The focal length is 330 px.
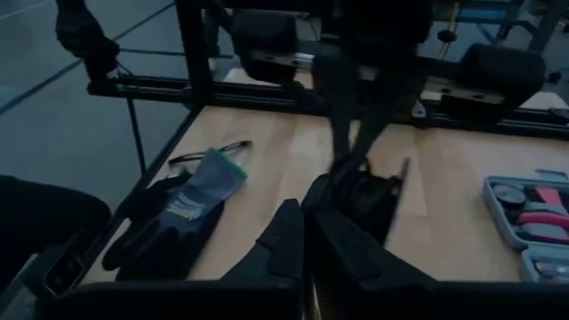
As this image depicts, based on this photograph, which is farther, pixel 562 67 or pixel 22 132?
pixel 562 67

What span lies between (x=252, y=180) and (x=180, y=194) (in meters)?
0.116

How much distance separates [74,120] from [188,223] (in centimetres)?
195.3

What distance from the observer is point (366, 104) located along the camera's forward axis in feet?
0.678

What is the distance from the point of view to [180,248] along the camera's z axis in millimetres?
379

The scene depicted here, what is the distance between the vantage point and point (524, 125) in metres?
0.588

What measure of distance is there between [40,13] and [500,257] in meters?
4.658

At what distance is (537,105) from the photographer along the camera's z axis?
64.9cm

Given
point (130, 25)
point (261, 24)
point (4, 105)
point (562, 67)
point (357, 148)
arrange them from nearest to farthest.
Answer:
point (357, 148) < point (261, 24) < point (4, 105) < point (562, 67) < point (130, 25)

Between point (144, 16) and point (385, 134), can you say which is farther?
point (144, 16)

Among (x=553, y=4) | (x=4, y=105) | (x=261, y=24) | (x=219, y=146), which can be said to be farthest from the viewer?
(x=553, y=4)

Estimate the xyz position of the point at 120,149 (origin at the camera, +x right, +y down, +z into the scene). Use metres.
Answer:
(-0.890, -0.057, 1.733)

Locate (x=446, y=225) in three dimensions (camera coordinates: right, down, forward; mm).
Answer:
(216, 88, 439)

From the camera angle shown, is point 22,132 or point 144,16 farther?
point 144,16

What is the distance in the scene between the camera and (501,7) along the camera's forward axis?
2.415 metres

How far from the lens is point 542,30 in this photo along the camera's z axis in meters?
2.085

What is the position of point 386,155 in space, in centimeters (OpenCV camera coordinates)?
(17.0, -0.8, 55.1)

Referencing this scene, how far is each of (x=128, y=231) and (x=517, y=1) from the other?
3.026m

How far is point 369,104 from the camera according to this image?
0.205 m

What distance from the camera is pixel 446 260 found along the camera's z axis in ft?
1.311

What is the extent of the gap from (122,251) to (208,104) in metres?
0.390

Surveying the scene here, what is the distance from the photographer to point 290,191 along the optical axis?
487mm

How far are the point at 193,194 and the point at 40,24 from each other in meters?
3.945
